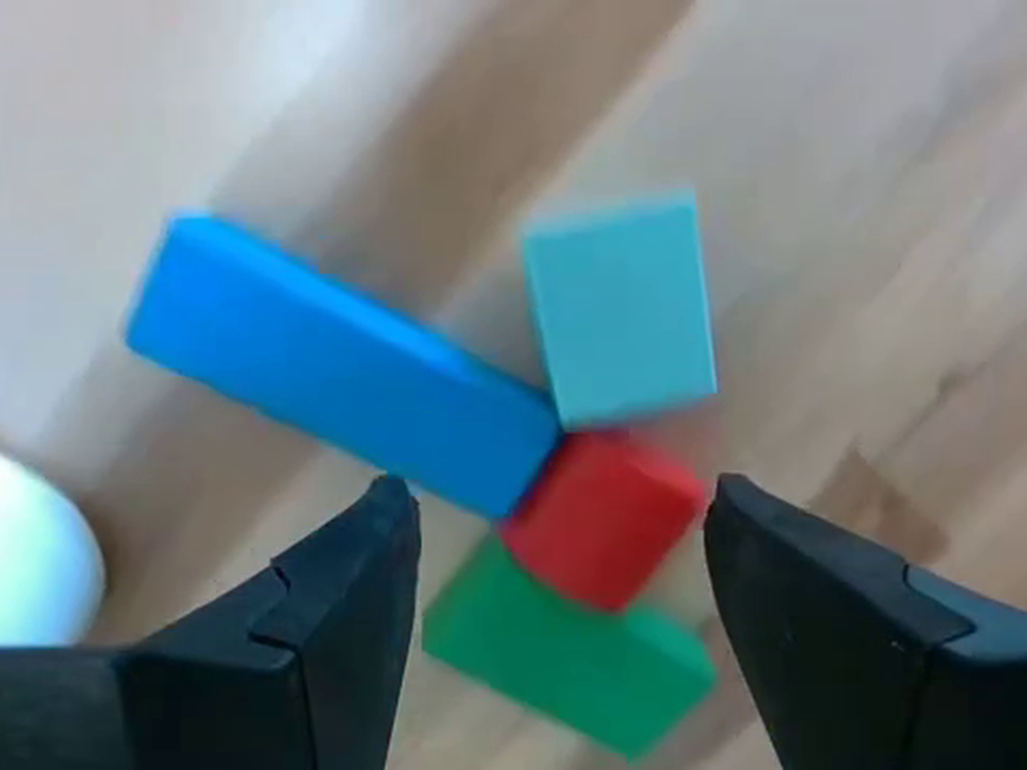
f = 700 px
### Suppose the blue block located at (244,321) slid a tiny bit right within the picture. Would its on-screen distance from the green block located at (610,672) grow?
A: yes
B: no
B

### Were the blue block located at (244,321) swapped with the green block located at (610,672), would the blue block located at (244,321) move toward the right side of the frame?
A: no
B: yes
B

